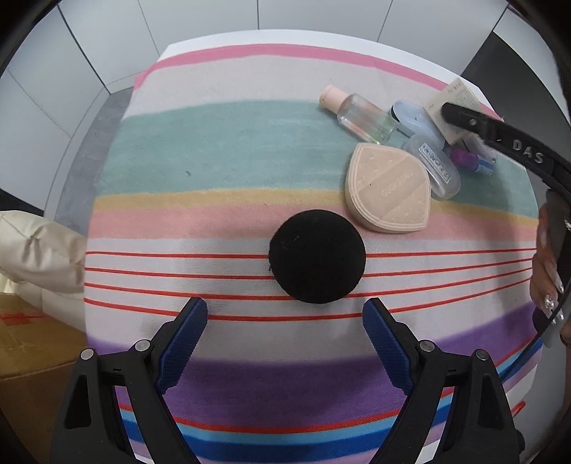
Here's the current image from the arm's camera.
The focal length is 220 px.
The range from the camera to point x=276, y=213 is 13.5 cm.
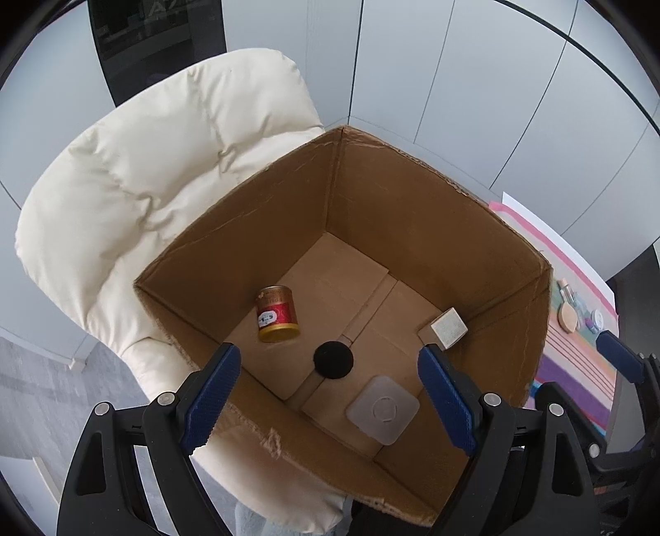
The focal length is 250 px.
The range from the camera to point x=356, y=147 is 27.2 cm.
